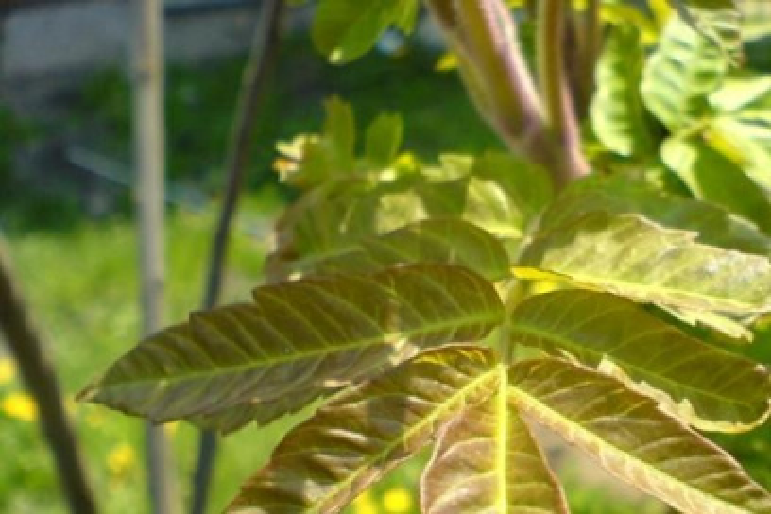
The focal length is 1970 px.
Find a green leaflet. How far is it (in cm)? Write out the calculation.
Location: (295, 344)
Edges: (80, 397), (496, 291)
Span in the image = √((496 − 80)² + (397 − 291)²) = 429 px
True span ≈ 7.0 cm
Distance = focal length × true span / span in the image = 1970 × 7.0 / 429 = 32.1 cm
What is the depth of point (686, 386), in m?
0.319
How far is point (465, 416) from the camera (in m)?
0.309
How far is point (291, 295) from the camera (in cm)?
31.9
